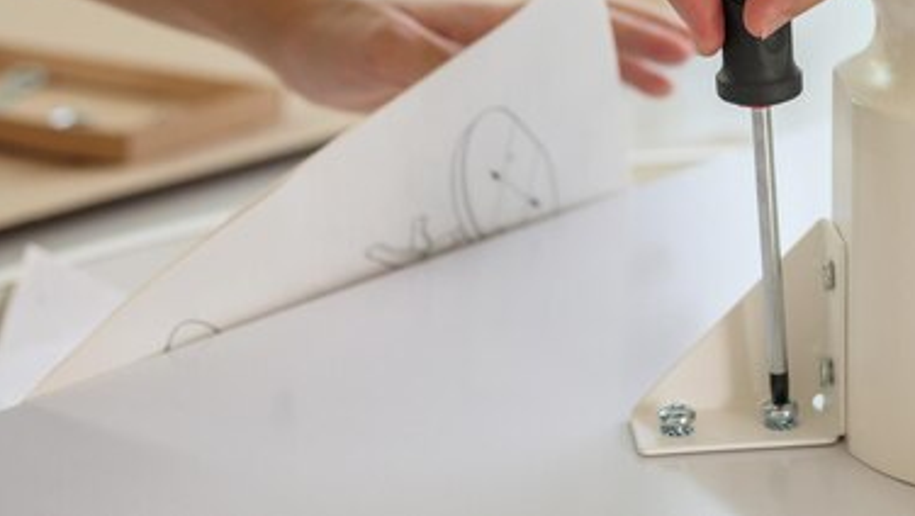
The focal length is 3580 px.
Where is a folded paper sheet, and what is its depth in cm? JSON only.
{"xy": [405, 181], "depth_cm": 113.8}
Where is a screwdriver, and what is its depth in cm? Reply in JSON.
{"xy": [758, 88], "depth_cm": 98.9}
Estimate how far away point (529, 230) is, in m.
1.189
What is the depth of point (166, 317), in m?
1.067
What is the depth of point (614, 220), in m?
1.199
